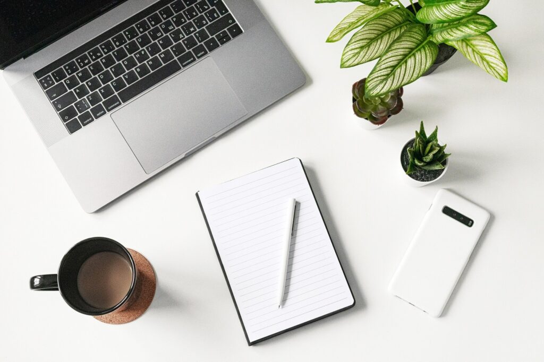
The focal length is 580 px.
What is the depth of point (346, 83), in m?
0.801
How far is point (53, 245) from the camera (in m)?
0.769
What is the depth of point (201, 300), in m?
0.750
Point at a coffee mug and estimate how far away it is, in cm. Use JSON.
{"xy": [93, 277], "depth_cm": 70.1}
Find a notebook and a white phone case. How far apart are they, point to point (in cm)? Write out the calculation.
Notebook: pixel (260, 251), depth ~ 74.9 cm
White phone case: pixel (439, 252), depth ~ 74.8 cm
Difference across the image ~ 23.1 cm
Depth difference = 74.9 - 74.8 = 0.1 cm
Total distance = sqrt(difference across the image**2 + depth difference**2) = sqrt(23.1**2 + 0.1**2) = 23.1 cm
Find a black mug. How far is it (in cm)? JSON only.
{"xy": [73, 270], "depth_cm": 68.3}
